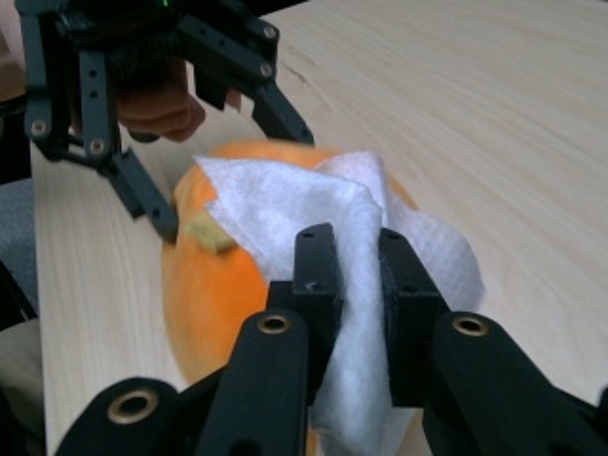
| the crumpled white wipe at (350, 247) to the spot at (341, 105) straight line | 11.8 inches |
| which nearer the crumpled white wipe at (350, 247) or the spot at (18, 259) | the crumpled white wipe at (350, 247) |
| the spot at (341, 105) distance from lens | 14.5 inches |
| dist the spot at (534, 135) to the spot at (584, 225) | 3.6 inches |
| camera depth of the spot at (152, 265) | 10.5 inches |
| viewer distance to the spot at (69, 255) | 11.2 inches |
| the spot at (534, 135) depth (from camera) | 12.0 inches |
